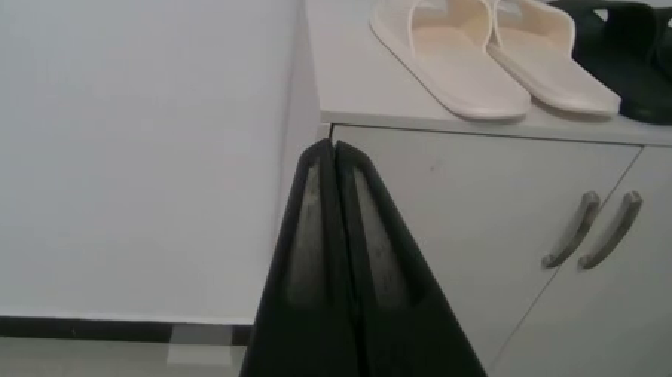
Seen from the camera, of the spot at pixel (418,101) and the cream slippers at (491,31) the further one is the cream slippers at (491,31).
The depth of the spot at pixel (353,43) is 0.376m.
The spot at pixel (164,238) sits 0.693m from the camera.
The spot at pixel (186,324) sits 0.830m from the camera.
